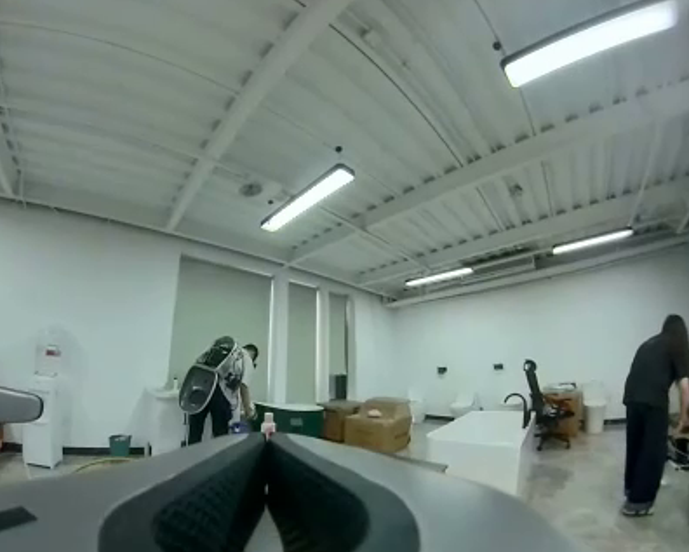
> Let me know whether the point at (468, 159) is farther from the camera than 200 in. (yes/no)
No.
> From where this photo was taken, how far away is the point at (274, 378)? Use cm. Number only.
349.1
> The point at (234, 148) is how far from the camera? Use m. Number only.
1.997
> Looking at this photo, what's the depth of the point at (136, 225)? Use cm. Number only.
253.9
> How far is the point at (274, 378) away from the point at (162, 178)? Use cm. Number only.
295.0
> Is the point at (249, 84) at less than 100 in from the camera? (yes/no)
Yes.
